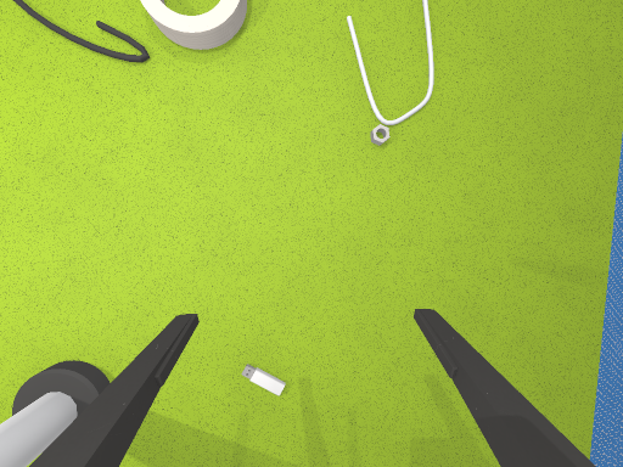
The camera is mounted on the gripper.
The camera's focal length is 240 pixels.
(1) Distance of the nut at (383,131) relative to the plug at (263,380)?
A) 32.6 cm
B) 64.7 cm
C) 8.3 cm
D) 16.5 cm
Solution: A
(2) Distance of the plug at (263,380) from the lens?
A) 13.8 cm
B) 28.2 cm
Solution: B
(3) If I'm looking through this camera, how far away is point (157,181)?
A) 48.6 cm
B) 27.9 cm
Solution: B
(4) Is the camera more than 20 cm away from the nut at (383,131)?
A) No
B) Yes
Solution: B
